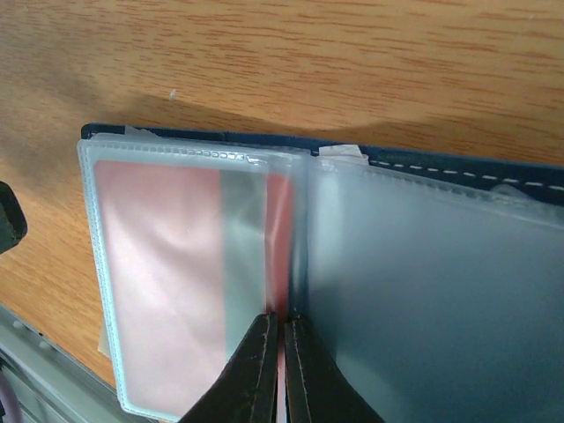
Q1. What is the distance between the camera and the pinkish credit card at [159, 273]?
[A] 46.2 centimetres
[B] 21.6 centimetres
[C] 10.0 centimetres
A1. C

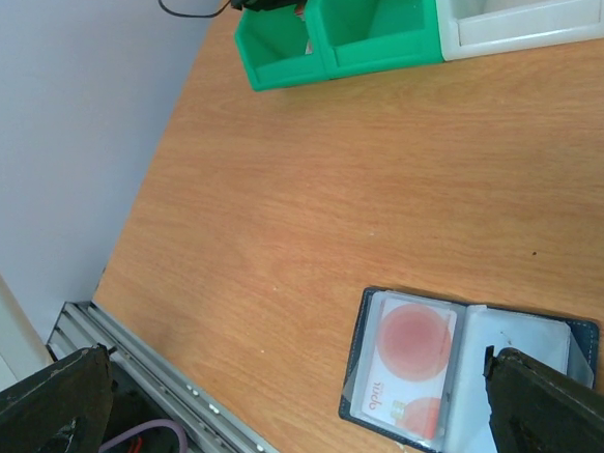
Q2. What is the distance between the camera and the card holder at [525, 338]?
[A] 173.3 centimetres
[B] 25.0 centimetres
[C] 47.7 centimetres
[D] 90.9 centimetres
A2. B

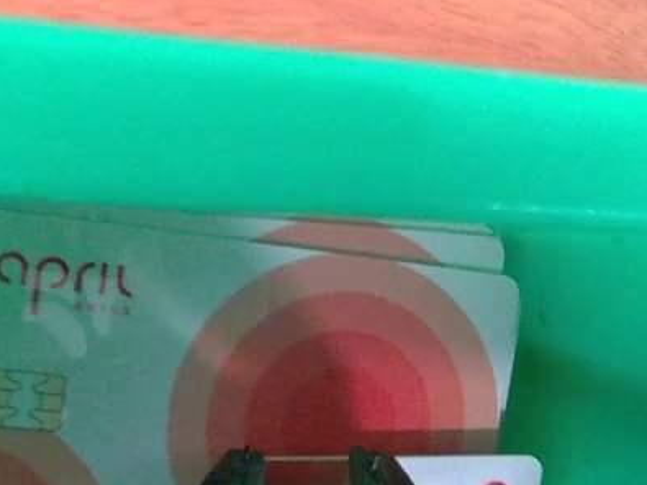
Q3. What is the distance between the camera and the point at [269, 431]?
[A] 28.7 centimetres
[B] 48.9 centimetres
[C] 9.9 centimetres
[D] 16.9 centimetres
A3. C

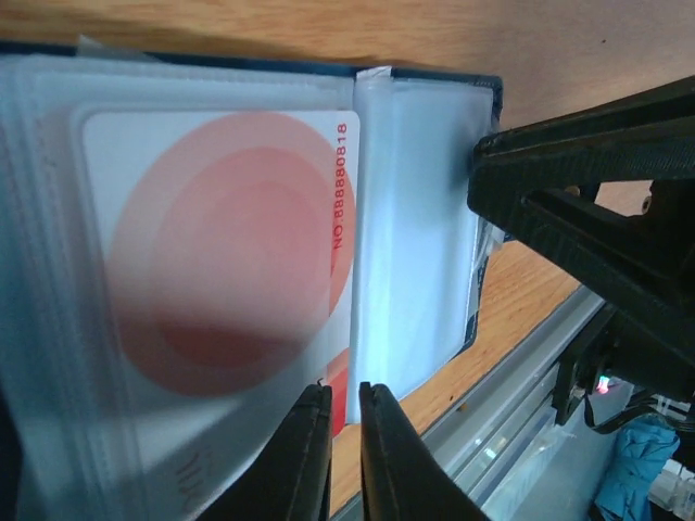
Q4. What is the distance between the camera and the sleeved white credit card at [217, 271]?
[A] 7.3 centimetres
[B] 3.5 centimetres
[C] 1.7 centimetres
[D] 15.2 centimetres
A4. A

